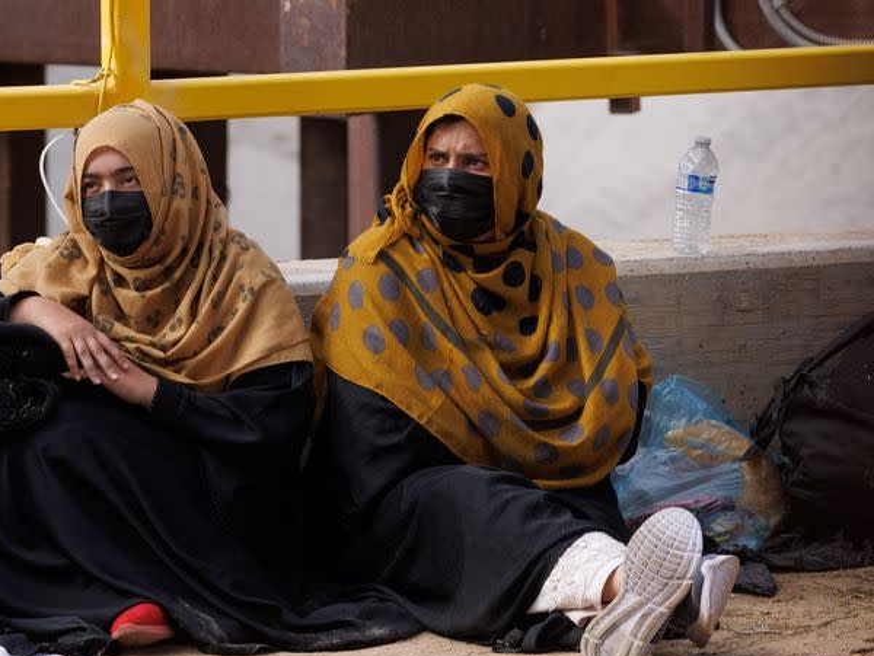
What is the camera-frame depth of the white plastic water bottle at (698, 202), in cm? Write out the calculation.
Edge pixels: (702, 136), (688, 255)
Real size across the view ≈ 32.1 cm
Size in pixels = √((702 − 688)² + (255 − 136)²) = 120 px
Focal length ≈ 3950 px
Distance = focal length × real size / size in pixels = 3950 × 32.1 / 120 = 1056.6 cm
